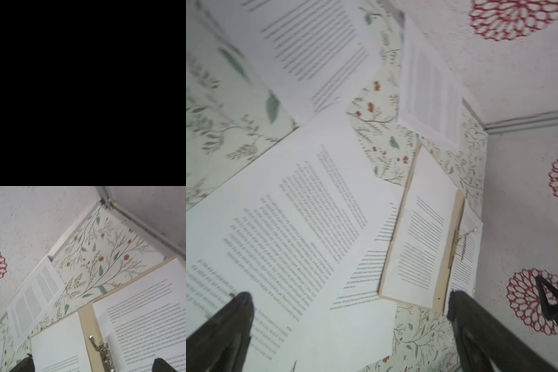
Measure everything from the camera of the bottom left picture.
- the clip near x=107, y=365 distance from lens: 27.5cm
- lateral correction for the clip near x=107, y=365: right
